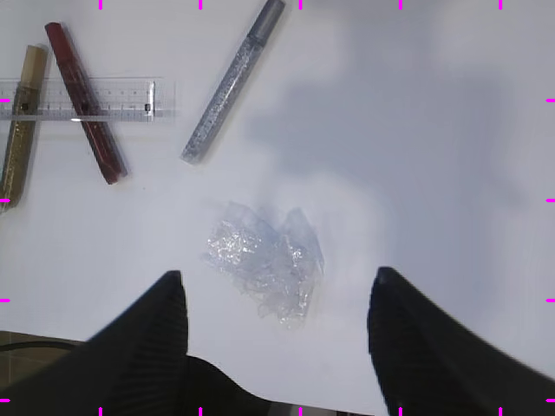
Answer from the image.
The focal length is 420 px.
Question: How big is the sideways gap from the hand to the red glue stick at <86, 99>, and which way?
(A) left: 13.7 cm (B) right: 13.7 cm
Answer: A

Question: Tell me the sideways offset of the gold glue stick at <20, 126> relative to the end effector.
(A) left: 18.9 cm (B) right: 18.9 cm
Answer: A

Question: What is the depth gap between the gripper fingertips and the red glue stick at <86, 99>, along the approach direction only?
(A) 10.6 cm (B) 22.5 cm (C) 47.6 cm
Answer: B

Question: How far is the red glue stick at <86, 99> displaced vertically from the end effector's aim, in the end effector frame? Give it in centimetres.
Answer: up: 0.3 cm

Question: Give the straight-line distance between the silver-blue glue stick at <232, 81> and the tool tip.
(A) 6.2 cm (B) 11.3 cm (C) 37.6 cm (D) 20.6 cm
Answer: D

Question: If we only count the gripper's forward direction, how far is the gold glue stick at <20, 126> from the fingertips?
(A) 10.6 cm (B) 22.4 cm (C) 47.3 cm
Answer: B

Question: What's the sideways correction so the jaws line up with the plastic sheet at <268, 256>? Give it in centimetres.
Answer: left: 0.2 cm

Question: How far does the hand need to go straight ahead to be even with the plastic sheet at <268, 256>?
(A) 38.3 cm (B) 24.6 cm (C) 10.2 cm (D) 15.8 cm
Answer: D

